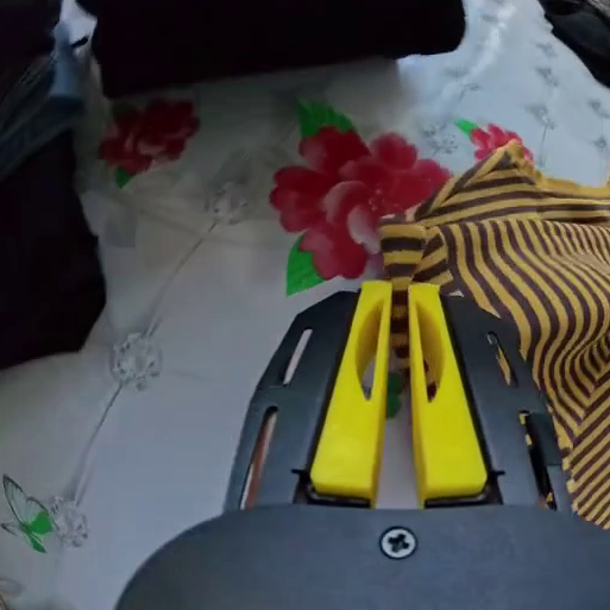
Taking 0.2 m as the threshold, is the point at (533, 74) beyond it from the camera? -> Yes.
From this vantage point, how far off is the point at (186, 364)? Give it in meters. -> That's 0.213 m.
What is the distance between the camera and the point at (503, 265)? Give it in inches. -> Roughly 9.0 in from the viewpoint.
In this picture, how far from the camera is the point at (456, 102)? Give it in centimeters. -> I'd say 30.4 cm.
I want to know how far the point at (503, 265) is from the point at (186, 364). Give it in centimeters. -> approx 24.2 cm
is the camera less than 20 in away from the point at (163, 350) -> Yes.
